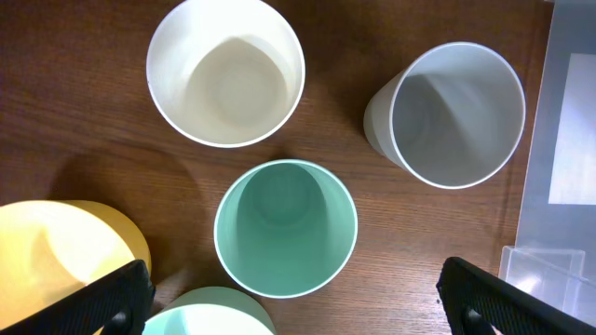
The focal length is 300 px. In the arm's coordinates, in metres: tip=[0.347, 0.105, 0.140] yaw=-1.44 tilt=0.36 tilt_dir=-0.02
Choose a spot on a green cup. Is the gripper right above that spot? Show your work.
Green cup: at (286, 229)
Spot straight below the gripper: (287, 192)
Gap right in the image ~ -0.001 m
Gap up in the image ~ -0.030 m
Image right, in the arm's axes = (cos(yaw), sin(yaw)) = (cos(-1.44), sin(-1.44)) = (0.130, -0.991)
Image up, in the arm's axes = (-sin(yaw), cos(yaw)) = (0.991, 0.130)
Move = gap right * image right + gap up * image up = -0.001 * (0.130, -0.991) + (-0.030) * (0.991, 0.130) = (-0.030, -0.003) m
Target = tip + move = (0.347, 0.105) + (-0.030, -0.003) = (0.317, 0.102) m
Length of the move = sqrt((-0.030)**2 + (-0.003)**2) = 0.030 m
Lined up (within 0.02 m)? 0.030 >= 0.02, so no
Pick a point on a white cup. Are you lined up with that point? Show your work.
White cup: at (445, 113)
Spot straight below the gripper: (287, 192)
Gap right in the image ~ 0.117 m
Gap up in the image ~ 0.062 m
Image right, in the arm's axes = (cos(yaw), sin(yaw)) = (cos(-1.44), sin(-1.44)) = (0.130, -0.991)
Image up, in the arm's axes = (-sin(yaw), cos(yaw)) = (0.991, 0.130)
Move = gap right * image right + gap up * image up = 0.117 * (0.130, -0.991) + 0.062 * (0.991, 0.130) = (0.077, -0.108) m
Target = tip + move = (0.347, 0.105) + (0.077, -0.108) = (0.424, -0.003) m
Length of the move = sqrt(0.077**2 + (-0.108)**2) = 0.133 m
Lined up (within 0.02 m)? 0.133 >= 0.02, so no
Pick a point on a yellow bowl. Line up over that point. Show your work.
Yellow bowl: at (69, 240)
Spot straight below the gripper: (287, 192)
Gap right in the image ~ -0.171 m
Gap up in the image ~ -0.038 m
Image right, in the arm's axes = (cos(yaw), sin(yaw)) = (cos(-1.44), sin(-1.44)) = (0.130, -0.991)
Image up, in the arm's axes = (-sin(yaw), cos(yaw)) = (0.991, 0.130)
Move = gap right * image right + gap up * image up = -0.171 * (0.130, -0.991) + (-0.038) * (0.991, 0.130) = (-0.060, 0.165) m
Target = tip + move = (0.347, 0.105) + (-0.060, 0.165) = (0.287, 0.270) m
Length of the move = sqrt((-0.060)**2 + 0.165**2) = 0.176 m
Lined up already (within 0.02 m)? 0.176 >= 0.02, so no
